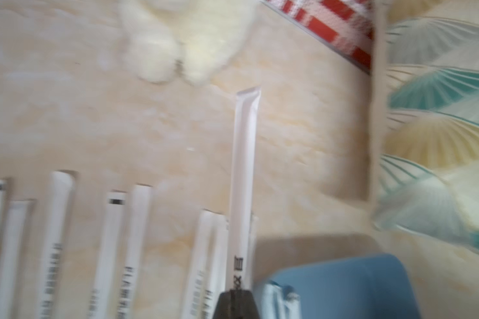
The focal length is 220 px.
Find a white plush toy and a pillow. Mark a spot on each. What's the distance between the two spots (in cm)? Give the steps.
White plush toy: pixel (186, 26), depth ≈ 22.9 cm
Pillow: pixel (456, 109), depth ≈ 22.7 cm
Offset in the image plane ≈ 29.3 cm
Depth offset = 22.9 - 22.7 = 0.2 cm
Distance = √(offset in the image plane² + depth offset²) = √(29.3² + 0.2²) = 29.3 cm
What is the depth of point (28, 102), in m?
0.194
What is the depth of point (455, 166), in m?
0.200
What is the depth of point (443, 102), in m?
0.238
